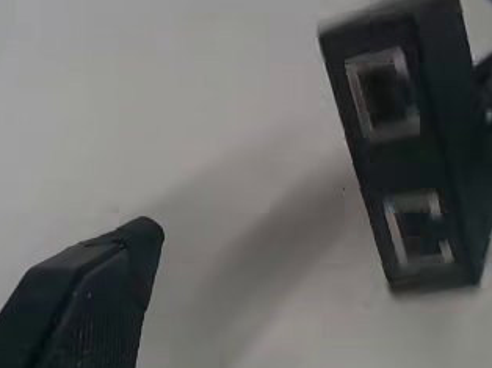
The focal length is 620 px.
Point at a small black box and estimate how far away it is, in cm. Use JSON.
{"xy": [398, 55], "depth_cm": 11.6}
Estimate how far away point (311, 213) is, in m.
0.27
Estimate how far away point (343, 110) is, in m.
0.12
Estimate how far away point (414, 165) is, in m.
0.12
